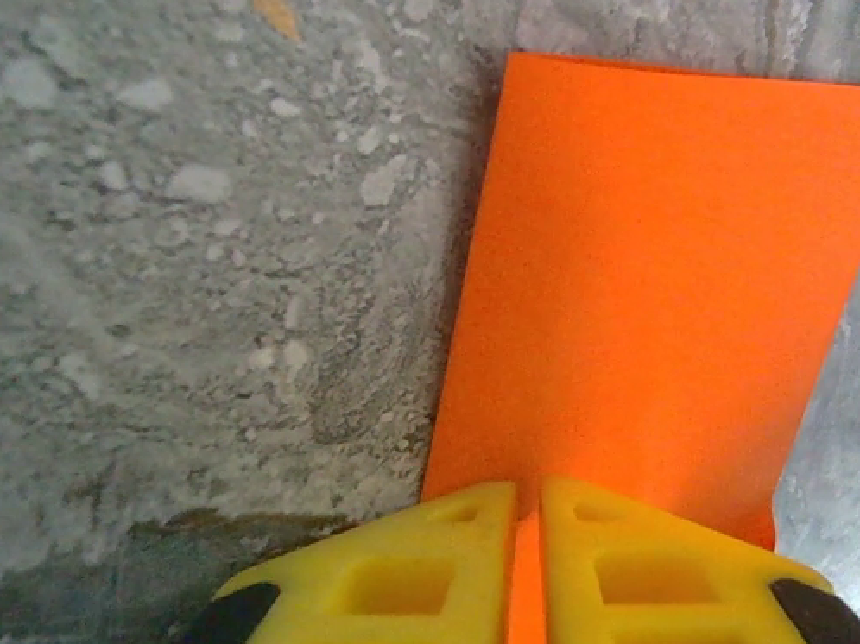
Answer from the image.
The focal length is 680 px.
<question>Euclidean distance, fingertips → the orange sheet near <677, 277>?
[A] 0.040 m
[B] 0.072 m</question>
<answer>A</answer>
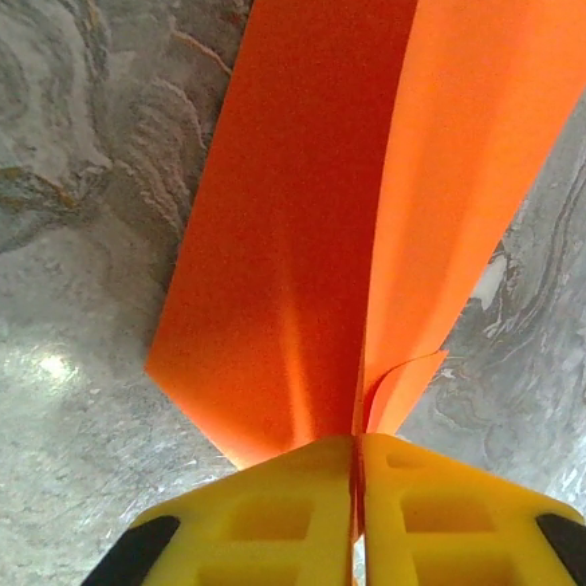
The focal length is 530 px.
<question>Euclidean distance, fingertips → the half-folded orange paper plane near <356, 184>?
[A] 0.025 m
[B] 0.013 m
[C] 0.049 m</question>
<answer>C</answer>
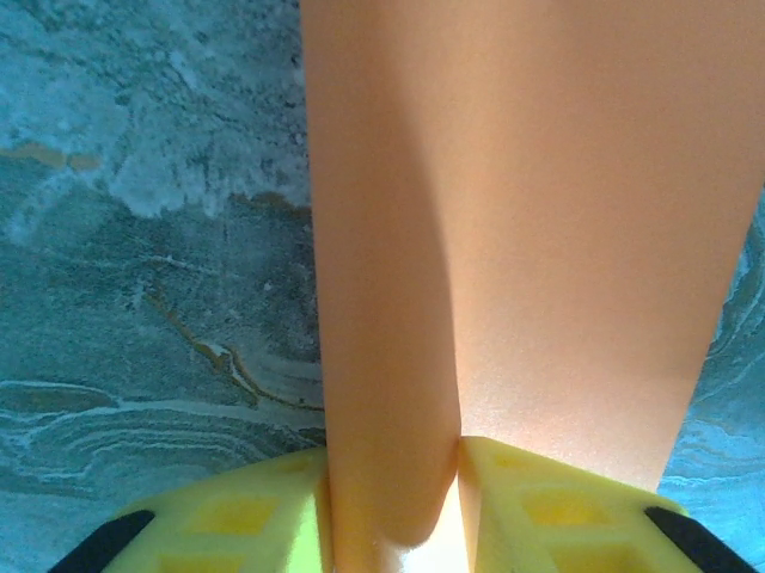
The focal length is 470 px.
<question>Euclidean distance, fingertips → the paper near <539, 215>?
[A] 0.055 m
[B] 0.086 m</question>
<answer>A</answer>
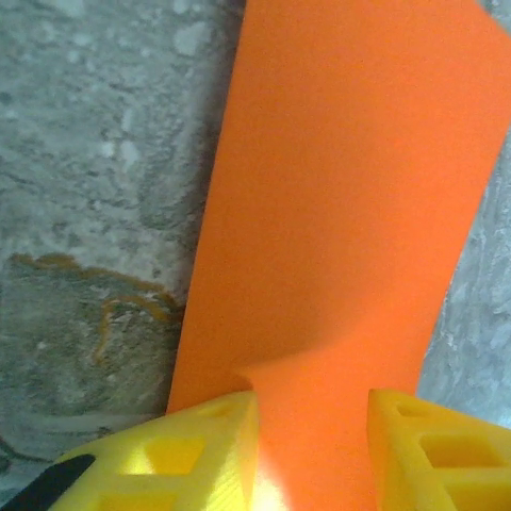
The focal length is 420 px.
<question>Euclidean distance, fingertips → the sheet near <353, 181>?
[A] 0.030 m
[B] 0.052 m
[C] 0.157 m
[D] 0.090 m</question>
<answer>B</answer>
